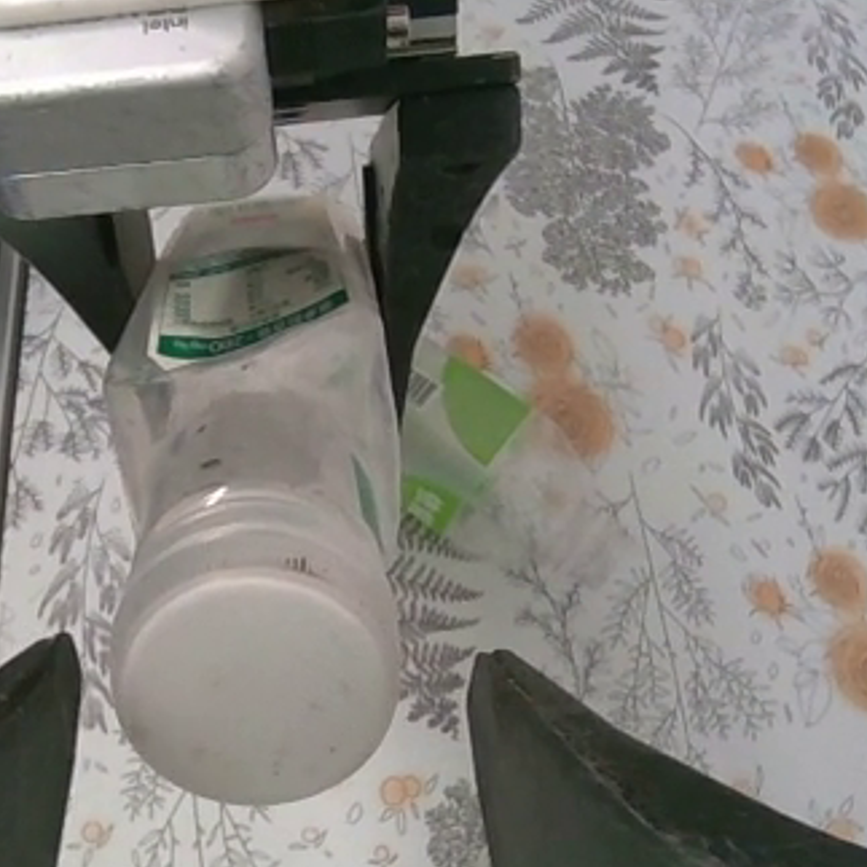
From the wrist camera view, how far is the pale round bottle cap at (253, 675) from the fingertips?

That's about 7 millimeters.

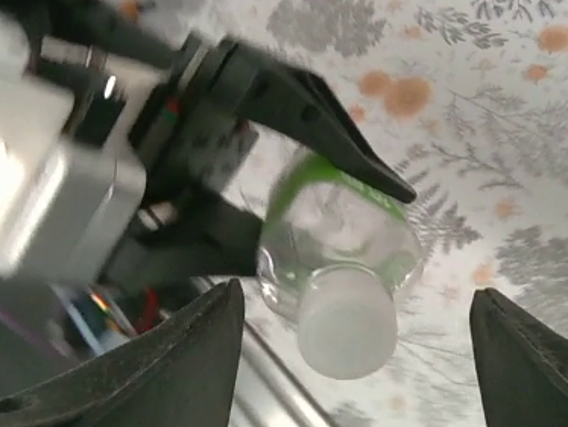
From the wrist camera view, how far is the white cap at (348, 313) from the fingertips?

That's about 44 millimeters.

